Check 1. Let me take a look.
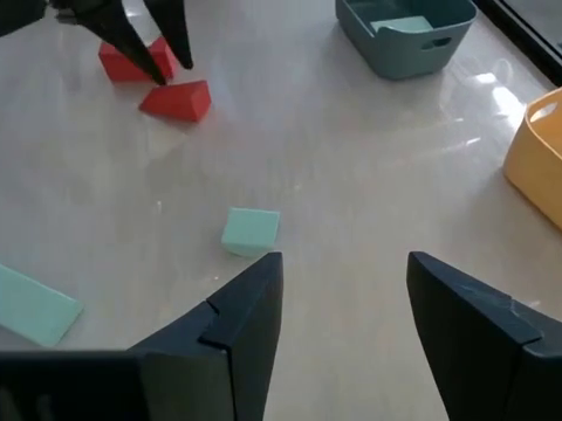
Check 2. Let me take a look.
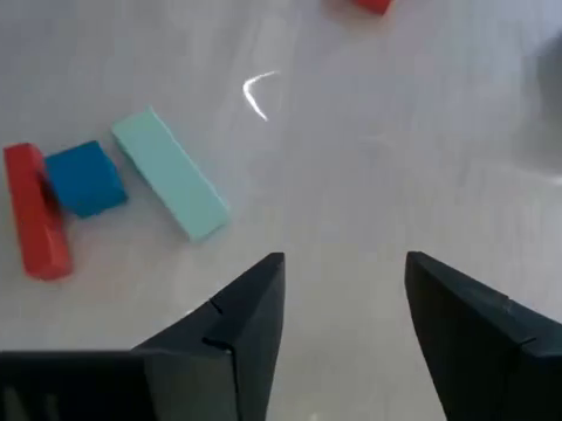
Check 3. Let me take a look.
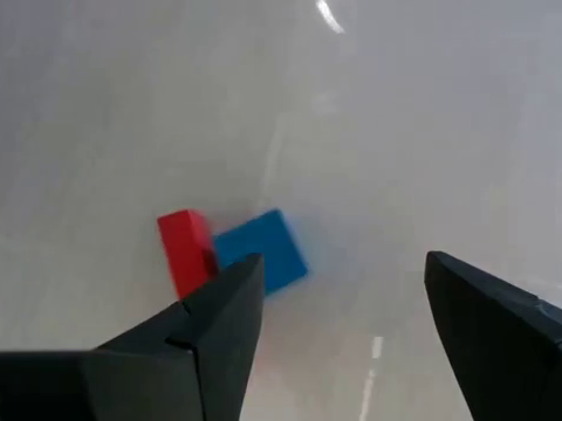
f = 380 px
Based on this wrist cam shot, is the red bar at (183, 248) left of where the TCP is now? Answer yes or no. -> yes
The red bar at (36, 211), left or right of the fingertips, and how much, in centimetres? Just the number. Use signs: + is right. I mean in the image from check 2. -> -16.1
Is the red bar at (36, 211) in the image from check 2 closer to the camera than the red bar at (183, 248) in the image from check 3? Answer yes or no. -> no
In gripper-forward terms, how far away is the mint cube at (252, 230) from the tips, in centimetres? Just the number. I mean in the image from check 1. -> 14.8
